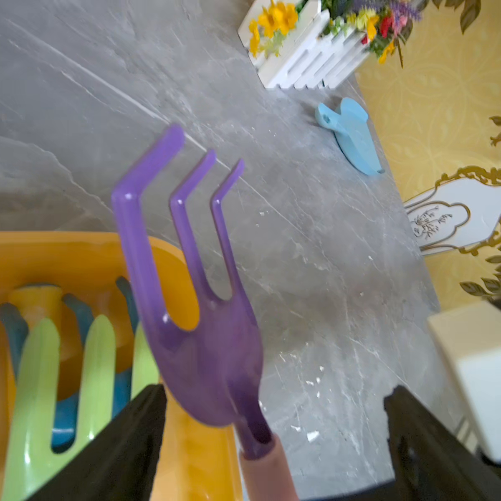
- If the end effector should aim straight at the white fence planter located at (x=316, y=61), what in-plane move is needed?
- Right by 7.0 centimeters, up by 12.5 centimeters.
- Along the tool's pointing axis, how far past the tip is the white fence planter located at (x=316, y=61)?
- 42.6 centimeters.
